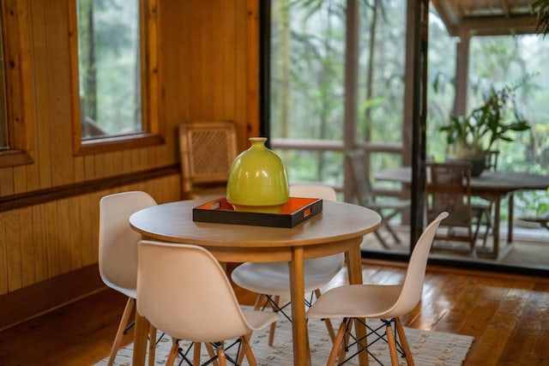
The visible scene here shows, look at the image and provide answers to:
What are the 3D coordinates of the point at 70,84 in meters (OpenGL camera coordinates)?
(-1.14, 0.55, -4.12)

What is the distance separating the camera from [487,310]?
413cm

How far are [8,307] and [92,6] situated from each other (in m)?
1.83

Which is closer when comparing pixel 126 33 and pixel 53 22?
pixel 53 22

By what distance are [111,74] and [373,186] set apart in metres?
1.96

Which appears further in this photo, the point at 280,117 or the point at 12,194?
the point at 280,117

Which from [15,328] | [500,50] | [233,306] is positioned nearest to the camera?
[233,306]

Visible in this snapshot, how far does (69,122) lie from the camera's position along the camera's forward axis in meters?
4.13

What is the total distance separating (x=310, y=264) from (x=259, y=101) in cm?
227

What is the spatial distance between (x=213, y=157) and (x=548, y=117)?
2.22m

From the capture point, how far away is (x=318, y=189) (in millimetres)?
3576

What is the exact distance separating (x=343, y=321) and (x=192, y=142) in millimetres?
2568

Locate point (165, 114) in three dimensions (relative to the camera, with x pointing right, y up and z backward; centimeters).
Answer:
(-74, 47, -502)

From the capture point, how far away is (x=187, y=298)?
7.82ft

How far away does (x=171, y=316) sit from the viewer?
243cm

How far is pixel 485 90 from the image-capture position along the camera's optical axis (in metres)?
4.80

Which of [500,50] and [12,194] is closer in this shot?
[12,194]

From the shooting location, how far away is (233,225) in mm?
2801

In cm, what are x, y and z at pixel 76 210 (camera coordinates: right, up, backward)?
(-112, -16, -418)

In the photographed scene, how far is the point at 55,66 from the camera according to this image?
4.00 m

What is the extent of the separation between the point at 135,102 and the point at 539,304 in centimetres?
282

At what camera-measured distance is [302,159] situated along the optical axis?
17.9 ft

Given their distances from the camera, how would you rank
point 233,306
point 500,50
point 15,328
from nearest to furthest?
point 233,306
point 15,328
point 500,50
